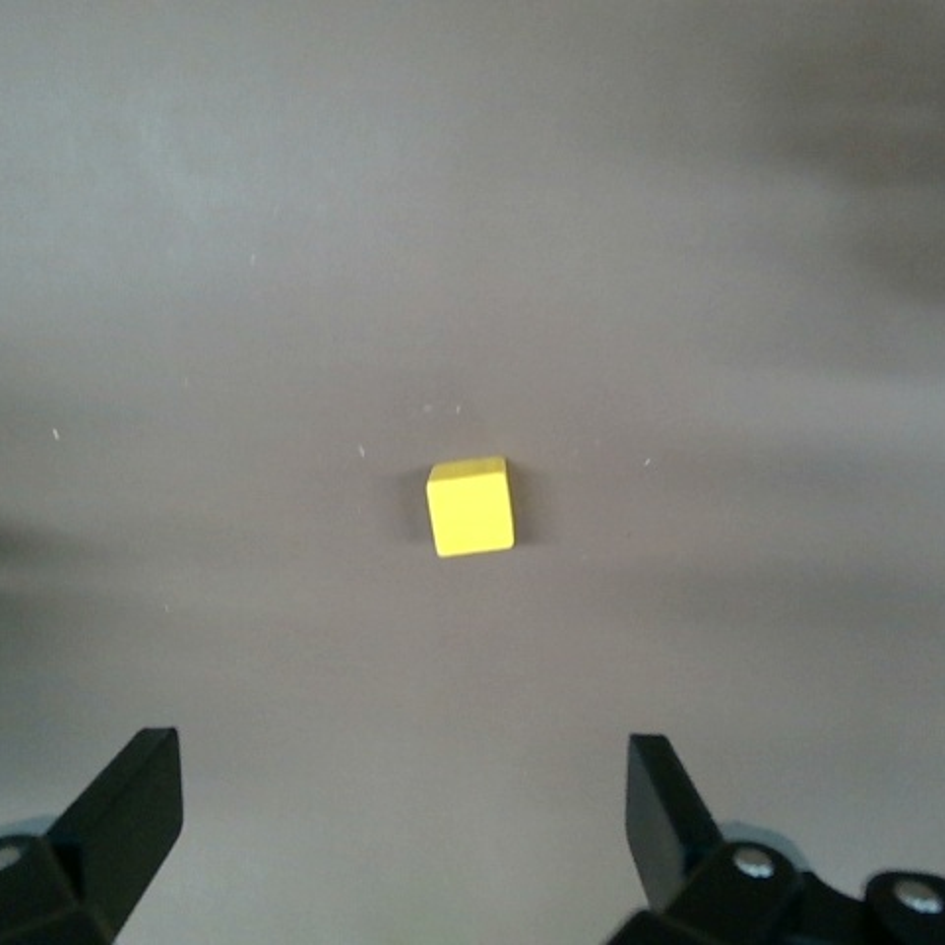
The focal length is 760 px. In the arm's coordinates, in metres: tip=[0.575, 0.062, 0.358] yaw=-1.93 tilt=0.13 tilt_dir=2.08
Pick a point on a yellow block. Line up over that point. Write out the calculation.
Yellow block: at (467, 493)
Going straight down, the gripper lands at: (486, 448)
Offset right in the image ≈ -0.009 m
Offset up in the image ≈ -0.019 m
Image right, in the arm's axes = (cos(yaw), sin(yaw)) = (cos(-1.93), sin(-1.93)) = (-0.352, -0.936)
Image up, in the arm's axes = (-sin(yaw), cos(yaw)) = (0.936, -0.352)
Move = offset right × image right + offset up × image up = -0.009 × (-0.352, -0.936) + (-0.019) × (0.936, -0.352) = (-0.015, 0.015) m
Target = tip + move = (0.575, 0.062) + (-0.015, 0.015) = (0.560, 0.077) m
Distance to move = √((-0.015)² + 0.015²) = 0.021 m
Already lined up (within 0.02 m)? 0.021 ≥ 0.02, so no
